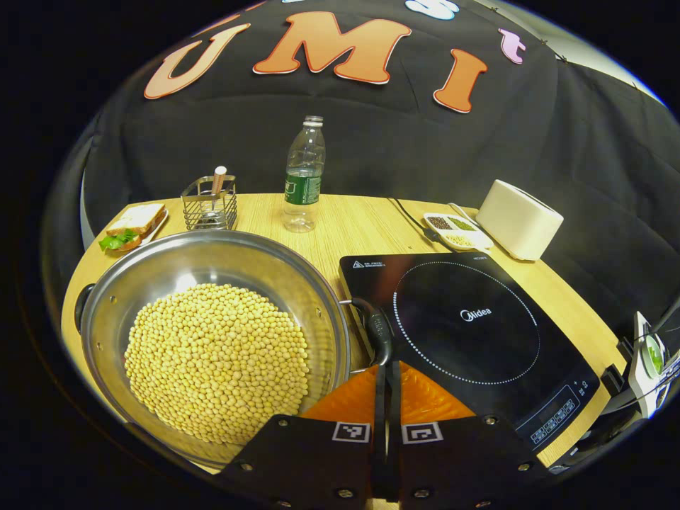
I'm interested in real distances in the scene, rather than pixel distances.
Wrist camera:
The distance separating pixel x=225, y=149 and pixel x=407, y=332 is roughly 66.0 cm.
The distance separating pixel x=324, y=221 and pixel x=381, y=385 is roughly 39.7 cm.
The distance separating pixel x=315, y=215 and pixel x=358, y=355 is roughly 29.6 cm.
The extra depth of pixel x=225, y=149 over pixel x=315, y=215 is 9.8 cm.
From where the picture was taken, pixel x=371, y=386 is about 10.1 cm away.
Of the pair pixel x=324, y=221 and pixel x=381, y=385, the one farther out is pixel x=324, y=221.
